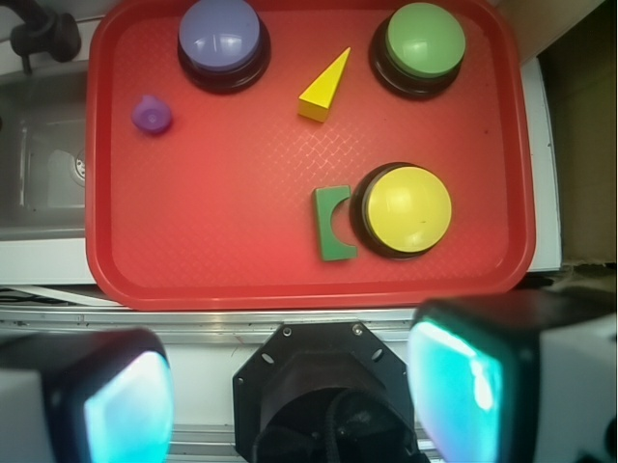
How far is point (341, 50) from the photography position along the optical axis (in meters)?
0.30

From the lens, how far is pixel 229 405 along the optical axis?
0.920ft

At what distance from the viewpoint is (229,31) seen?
262mm

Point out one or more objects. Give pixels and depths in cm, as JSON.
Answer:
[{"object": "purple button", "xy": [223, 37], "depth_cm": 26.2}]

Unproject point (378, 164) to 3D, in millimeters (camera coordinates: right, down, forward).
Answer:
(79, -67, 296)

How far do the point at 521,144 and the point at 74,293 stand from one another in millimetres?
442

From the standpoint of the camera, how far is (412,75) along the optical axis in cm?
27.3

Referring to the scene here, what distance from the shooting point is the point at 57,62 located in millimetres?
295

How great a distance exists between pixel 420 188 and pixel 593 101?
7.52 inches

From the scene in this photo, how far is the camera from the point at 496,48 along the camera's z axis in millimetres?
298

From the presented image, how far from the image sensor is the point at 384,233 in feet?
0.86

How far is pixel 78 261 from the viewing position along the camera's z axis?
284 millimetres

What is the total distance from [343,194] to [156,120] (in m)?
0.18

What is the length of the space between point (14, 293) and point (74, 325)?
0.07m

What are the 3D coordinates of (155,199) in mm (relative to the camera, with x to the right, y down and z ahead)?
(-126, -34, 289)
